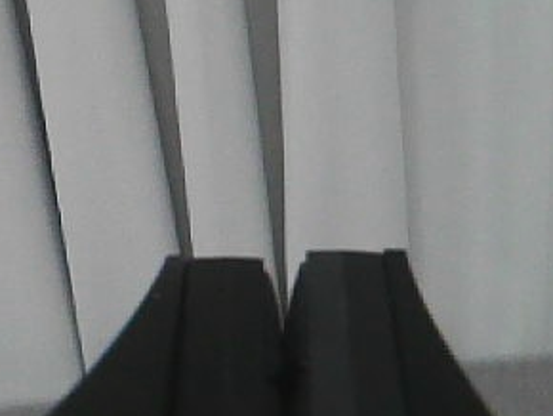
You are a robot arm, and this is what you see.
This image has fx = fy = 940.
- Could you estimate how far the spot at pixel (218, 119) is from the camera? [m] Use a full sentence.
- Seen from the camera, the spot at pixel (218, 119) lies at a depth of 0.609 m.
- What depth would a depth sensor at the camera report for the spot at pixel (178, 300)? [m] Use a full sentence.
- The estimated depth of the spot at pixel (178, 300) from the camera is 0.103 m.
- I'm wondering how far the spot at pixel (338, 235) is from the spot at pixel (218, 119). [m] Use a full sentence.
- The actual distance between the spot at pixel (218, 119) and the spot at pixel (338, 235) is close to 0.121 m.
- What distance is the spot at pixel (124, 237) from the camera at? [m] Use a full sentence.
- The camera is separated from the spot at pixel (124, 237) by 0.640 m.
- Say how far the spot at pixel (124, 256) is from the spot at pixel (147, 128). [m] Use a full sentence.
- The direct distance between the spot at pixel (124, 256) and the spot at pixel (147, 128) works out to 0.092 m.
- distance camera the spot at pixel (124, 256)
[m] Use a full sentence.
- The spot at pixel (124, 256) is at a depth of 0.647 m.
- Tell me the distance from the viewpoint to the spot at pixel (338, 235). [m] Use a full sentence.
- Judging by eye, the spot at pixel (338, 235) is 0.658 m from the camera.
- Compute the depth of the spot at pixel (513, 180) in camera coordinates. [m] Use a full sentence.
- From where the picture was taken, the spot at pixel (513, 180) is about 0.662 m away.
